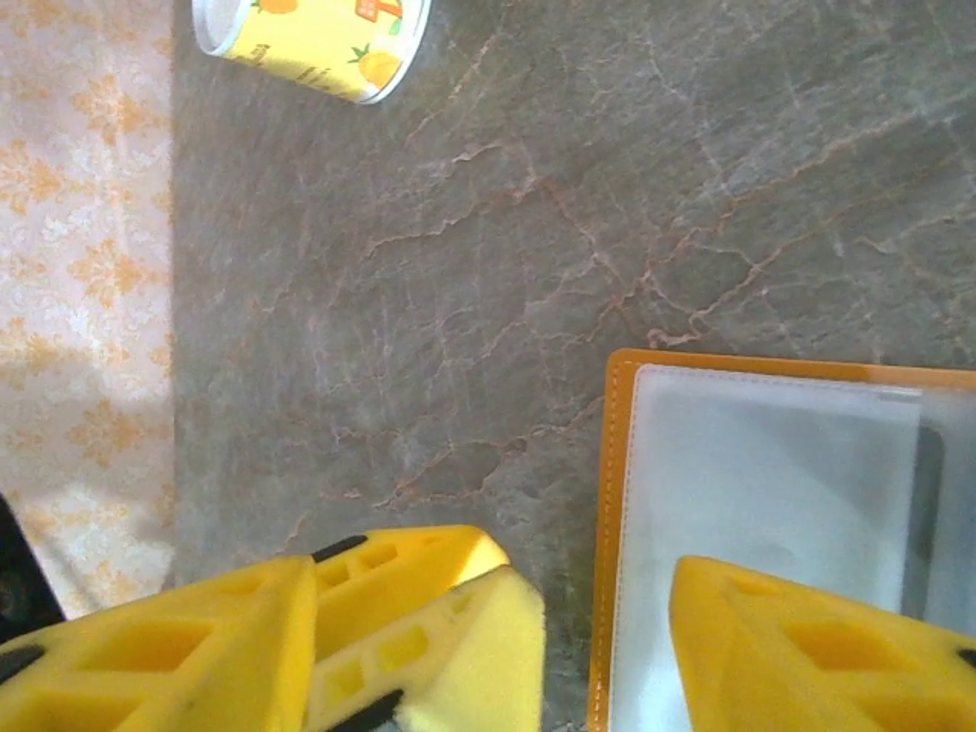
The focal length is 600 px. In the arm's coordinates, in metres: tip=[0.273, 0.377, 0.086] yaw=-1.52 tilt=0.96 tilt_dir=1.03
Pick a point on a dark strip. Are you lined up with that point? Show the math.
Dark strip: pixel (923, 511)
Where the gripper would land if lowered straight down: (690, 527)
Offset right in the picture ≈ 0.042 m
Offset up in the picture ≈ 0.010 m
Picture right, in the arm's axes = (cos(yaw), sin(yaw)) = (cos(-1.52), sin(-1.52)) = (0.051, -0.999)
Picture up, in the arm's axes = (-sin(yaw), cos(yaw)) = (0.999, 0.051)
Move = offset right · picture right + offset up · picture up = 0.042 · (0.051, -0.999) + 0.010 · (0.999, 0.051) = (0.012, -0.041) m
Goal = tip + move = (0.273, 0.377) + (0.012, -0.041) = (0.285, 0.336) m
Length of the move = √(0.012² + (-0.041)²) = 0.043 m
Lined up (within 0.02 m)? 0.043 ≥ 0.02, so no
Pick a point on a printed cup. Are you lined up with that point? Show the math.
Printed cup: pixel (313, 37)
Where the gripper would land if lowered straight down: (690, 527)
Offset right in the picture ≈ -0.126 m
Offset up in the picture ≈ 0.151 m
Picture right, in the arm's axes = (cos(yaw), sin(yaw)) = (cos(-1.52), sin(-1.52)) = (0.051, -0.999)
Picture up, in the arm's axes = (-sin(yaw), cos(yaw)) = (0.999, 0.051)
Move = offset right · picture right + offset up · picture up = -0.126 · (0.051, -0.999) + 0.151 · (0.999, 0.051) = (0.144, 0.134) m
Goal = tip + move = (0.273, 0.377) + (0.144, 0.134) = (0.417, 0.511) m
Length of the move = √(0.144² + 0.134²) = 0.197 m
Lined up (within 0.02 m)? 0.197 ≥ 0.02, so no
